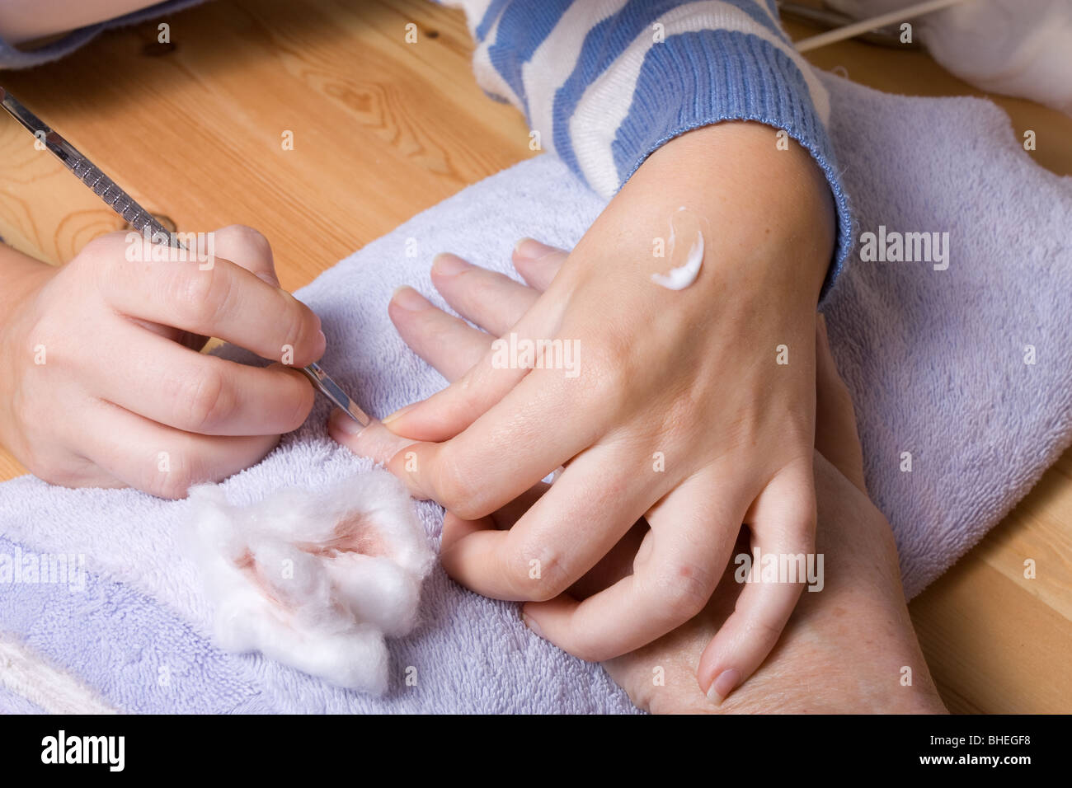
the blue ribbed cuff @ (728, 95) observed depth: 0.39 m
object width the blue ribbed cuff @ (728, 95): 0.07 m
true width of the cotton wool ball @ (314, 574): 0.06 m
